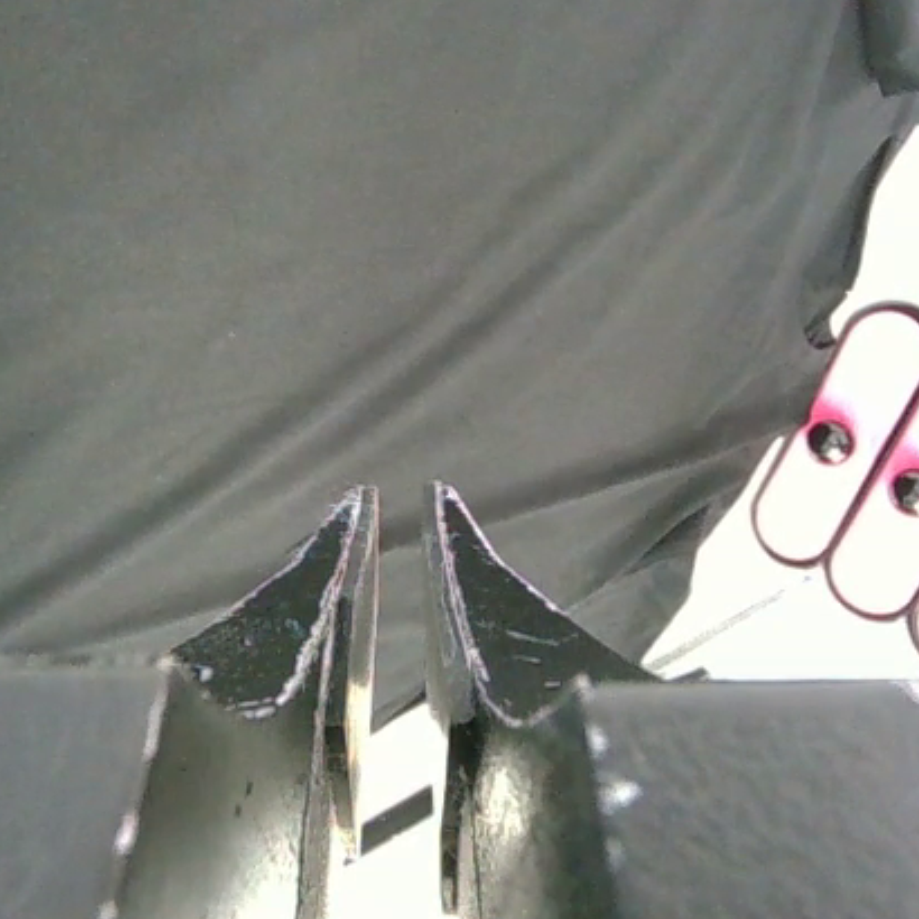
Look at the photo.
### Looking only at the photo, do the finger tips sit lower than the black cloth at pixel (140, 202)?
Yes.

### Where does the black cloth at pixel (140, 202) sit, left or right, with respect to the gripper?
Looks like left.

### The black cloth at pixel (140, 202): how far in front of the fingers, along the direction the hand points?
Still 4.1 in.

